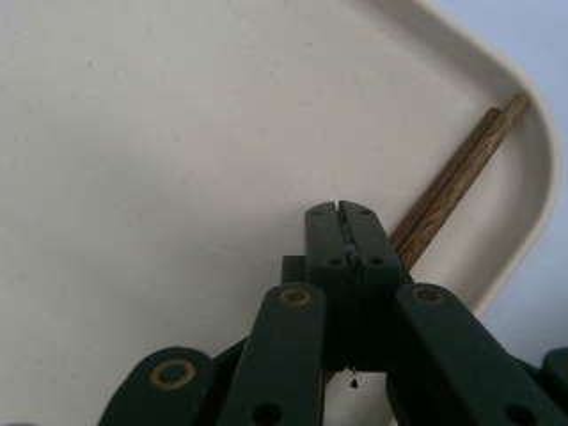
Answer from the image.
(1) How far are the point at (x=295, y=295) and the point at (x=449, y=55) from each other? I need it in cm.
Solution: Around 8.4 centimetres.
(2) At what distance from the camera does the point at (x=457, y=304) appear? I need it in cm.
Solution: Around 6.8 centimetres.
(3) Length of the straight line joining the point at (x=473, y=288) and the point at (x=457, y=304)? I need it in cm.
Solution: Around 4.7 centimetres.
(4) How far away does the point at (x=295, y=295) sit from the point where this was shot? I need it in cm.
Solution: Around 7.4 centimetres.
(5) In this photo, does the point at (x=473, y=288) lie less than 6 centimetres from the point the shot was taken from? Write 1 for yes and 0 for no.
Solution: 0
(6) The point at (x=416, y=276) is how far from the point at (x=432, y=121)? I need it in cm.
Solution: Around 4.6 centimetres.
